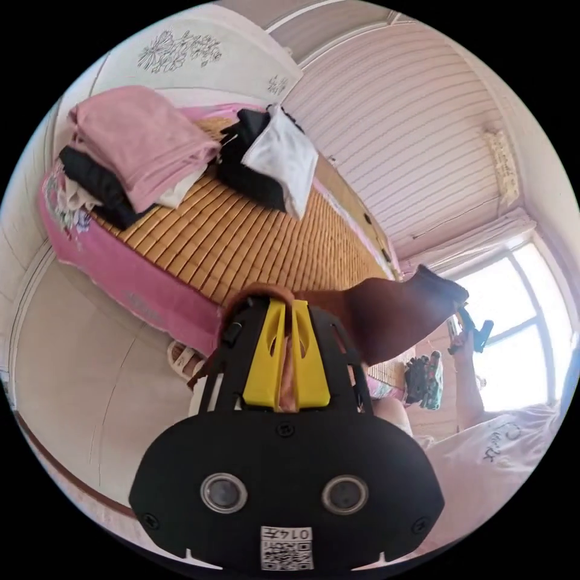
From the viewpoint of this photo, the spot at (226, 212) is 14 inches away.
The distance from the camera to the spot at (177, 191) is 10 inches.
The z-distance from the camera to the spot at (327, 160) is 54 inches.
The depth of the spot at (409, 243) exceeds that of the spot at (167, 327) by 65 inches.
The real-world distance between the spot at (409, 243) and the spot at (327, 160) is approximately 62 inches.
